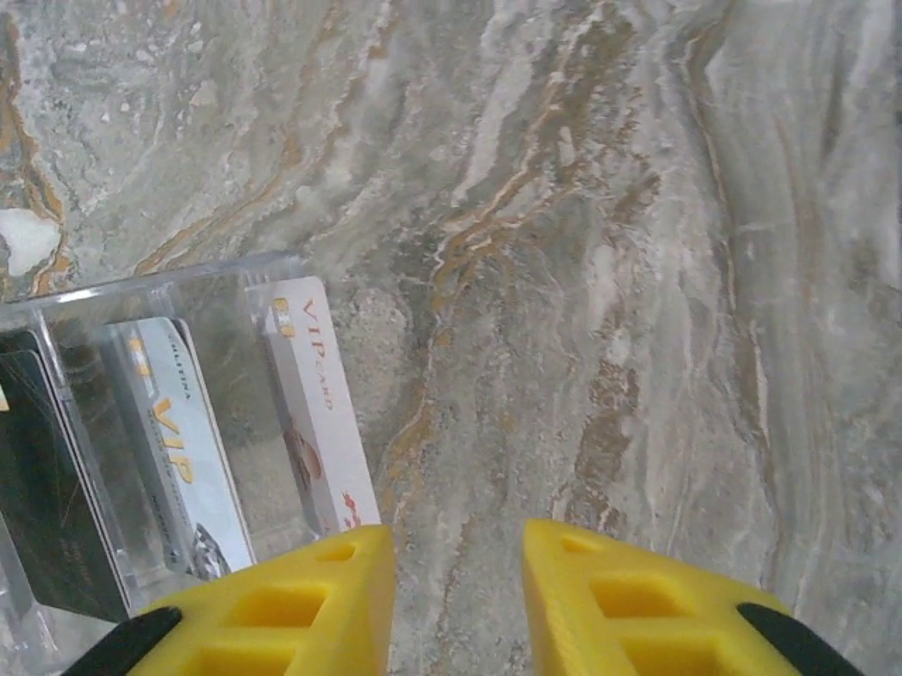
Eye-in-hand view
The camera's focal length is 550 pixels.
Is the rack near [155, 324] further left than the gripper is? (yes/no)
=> Yes
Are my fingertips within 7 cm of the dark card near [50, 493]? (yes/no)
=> No
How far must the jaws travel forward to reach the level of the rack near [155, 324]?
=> Moving straight along its axis, the tool tip reaches the level of the rack near [155, 324] after 0.066 m.
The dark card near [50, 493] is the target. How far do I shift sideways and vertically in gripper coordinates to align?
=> The alignment correction needed for the dark card near [50, 493] in the gripper frame is 0.119 m left and 0.038 m down.
